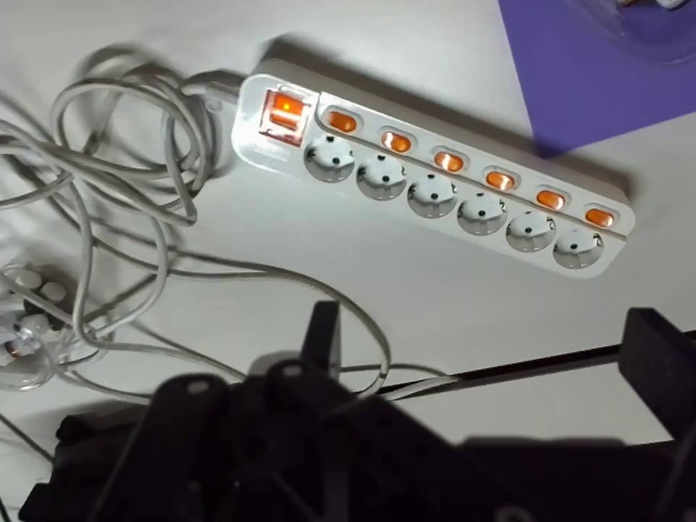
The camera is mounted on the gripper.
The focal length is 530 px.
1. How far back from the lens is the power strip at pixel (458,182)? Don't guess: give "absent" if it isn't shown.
About 39.9 centimetres
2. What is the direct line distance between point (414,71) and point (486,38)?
About 5.6 centimetres
